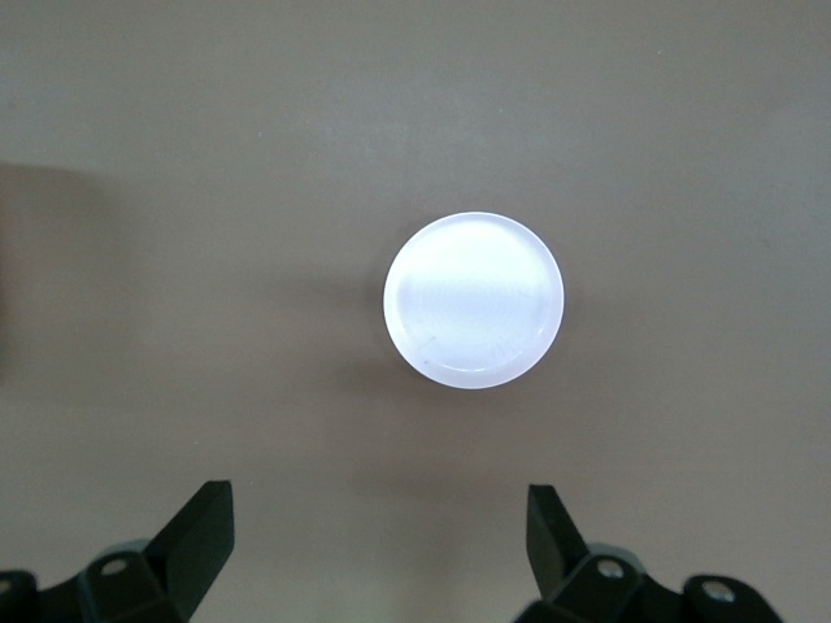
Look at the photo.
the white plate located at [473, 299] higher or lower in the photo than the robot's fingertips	higher
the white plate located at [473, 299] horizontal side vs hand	right
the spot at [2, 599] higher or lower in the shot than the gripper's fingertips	lower
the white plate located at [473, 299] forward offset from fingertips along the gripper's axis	0.37 m
